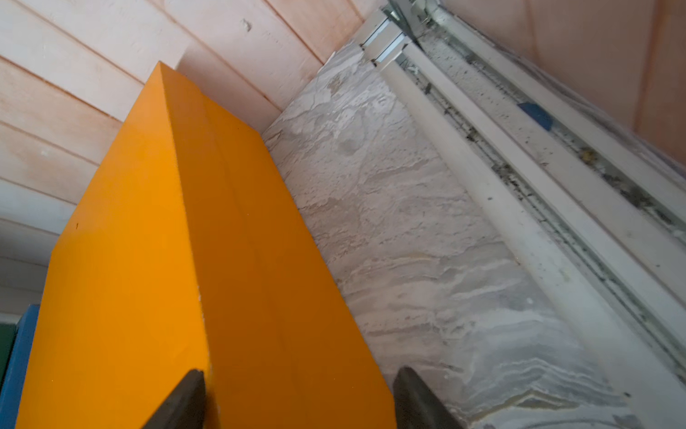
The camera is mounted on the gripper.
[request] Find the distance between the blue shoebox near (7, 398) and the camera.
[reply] 0.263 meters
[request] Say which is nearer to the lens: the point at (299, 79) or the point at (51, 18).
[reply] The point at (51, 18)
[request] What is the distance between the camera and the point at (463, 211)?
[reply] 0.188 meters
